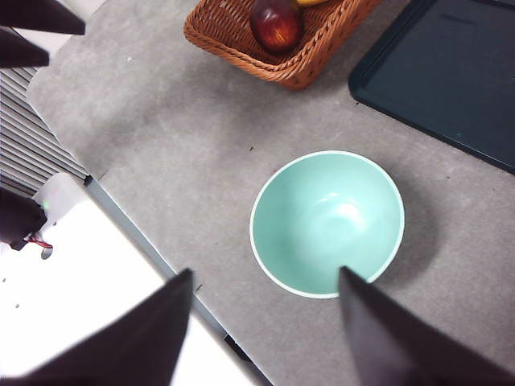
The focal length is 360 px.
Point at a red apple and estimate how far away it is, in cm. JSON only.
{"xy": [276, 19], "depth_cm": 38.4}
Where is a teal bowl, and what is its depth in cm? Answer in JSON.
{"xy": [327, 212], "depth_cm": 33.5}
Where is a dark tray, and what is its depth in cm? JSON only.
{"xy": [437, 72], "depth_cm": 35.2}
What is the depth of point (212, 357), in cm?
32.5
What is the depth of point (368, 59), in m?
0.39
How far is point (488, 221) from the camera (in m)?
0.29
